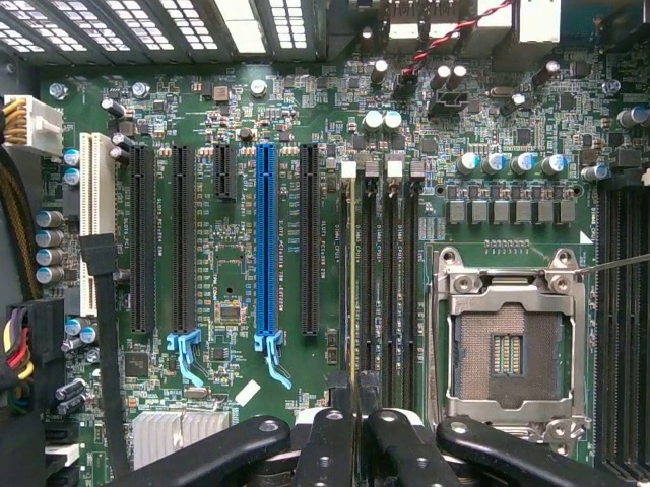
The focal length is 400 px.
[INFO] camera range to the processor socket at (512, 344): 0.194 metres
[INFO] the spot at pixel (638, 180) or the spot at pixel (82, 459) in front: The spot at pixel (638, 180)
[INFO] the white latches at (349, 169) depth (from camera): 0.177 metres
